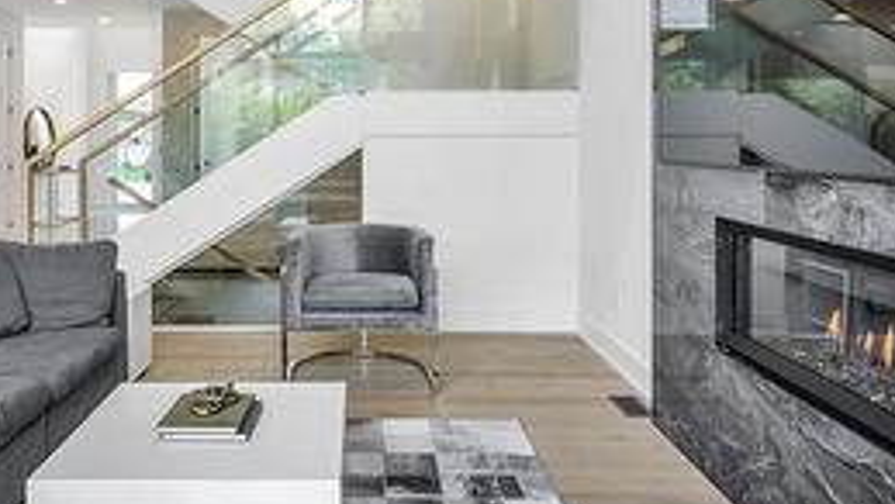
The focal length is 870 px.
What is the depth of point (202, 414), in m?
2.689
